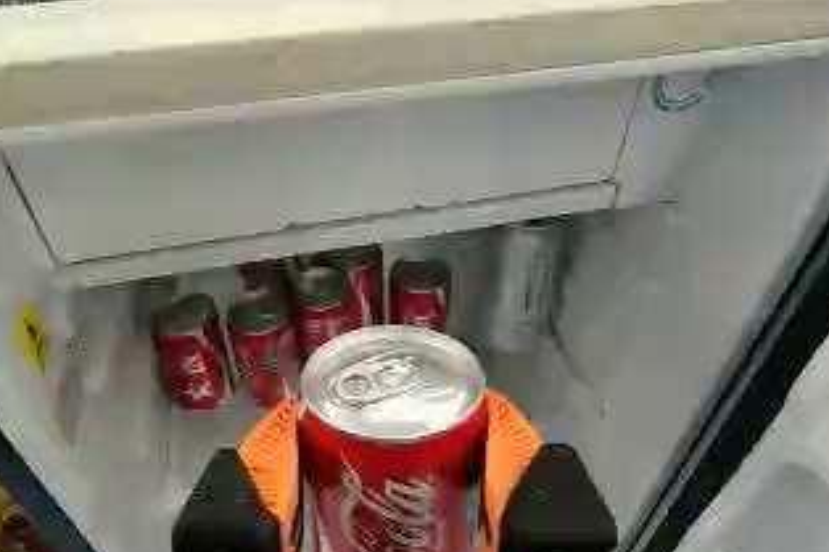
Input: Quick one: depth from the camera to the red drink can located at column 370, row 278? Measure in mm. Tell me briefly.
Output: That's 556 millimeters.
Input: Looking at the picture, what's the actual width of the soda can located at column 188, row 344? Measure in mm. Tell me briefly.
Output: Around 53 millimeters, I'd say.
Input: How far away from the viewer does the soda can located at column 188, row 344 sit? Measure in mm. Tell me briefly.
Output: Somewhere near 520 millimeters.
